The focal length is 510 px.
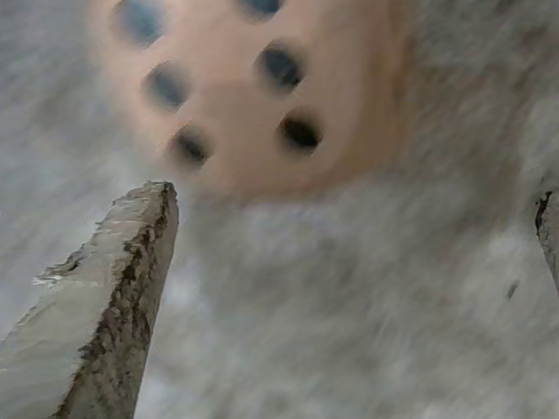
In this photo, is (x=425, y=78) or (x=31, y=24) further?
(x=31, y=24)

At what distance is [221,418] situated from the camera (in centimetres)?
22.0

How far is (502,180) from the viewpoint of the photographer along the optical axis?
0.12 metres

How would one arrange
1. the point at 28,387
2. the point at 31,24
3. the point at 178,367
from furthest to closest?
the point at 178,367 > the point at 31,24 > the point at 28,387

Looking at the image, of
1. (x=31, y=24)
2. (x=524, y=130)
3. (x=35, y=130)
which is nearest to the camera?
(x=524, y=130)

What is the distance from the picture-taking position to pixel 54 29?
149mm

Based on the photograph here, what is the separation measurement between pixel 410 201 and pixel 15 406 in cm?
10.3

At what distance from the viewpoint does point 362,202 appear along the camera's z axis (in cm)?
14.2

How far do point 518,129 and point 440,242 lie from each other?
0.124 feet

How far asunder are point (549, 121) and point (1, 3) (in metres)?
0.15

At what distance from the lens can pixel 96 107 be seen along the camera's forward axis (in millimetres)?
158

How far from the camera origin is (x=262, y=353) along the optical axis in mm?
189

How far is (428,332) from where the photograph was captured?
15.8 centimetres

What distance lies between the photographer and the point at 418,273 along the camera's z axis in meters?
0.15

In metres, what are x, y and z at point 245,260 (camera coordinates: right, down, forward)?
(-0.011, 0.017, 0.168)

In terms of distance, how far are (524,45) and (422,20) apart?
0.076 feet

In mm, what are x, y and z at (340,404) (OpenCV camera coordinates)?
(23, 75, 189)

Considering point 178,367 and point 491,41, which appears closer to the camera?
point 491,41

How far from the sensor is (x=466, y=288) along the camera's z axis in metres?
0.14

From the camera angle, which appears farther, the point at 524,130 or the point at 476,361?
the point at 476,361

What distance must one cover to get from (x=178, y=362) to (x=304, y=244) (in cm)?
8.9

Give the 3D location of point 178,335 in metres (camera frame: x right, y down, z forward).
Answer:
(-0.040, 0.050, 0.200)

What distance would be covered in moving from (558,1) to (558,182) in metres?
0.04
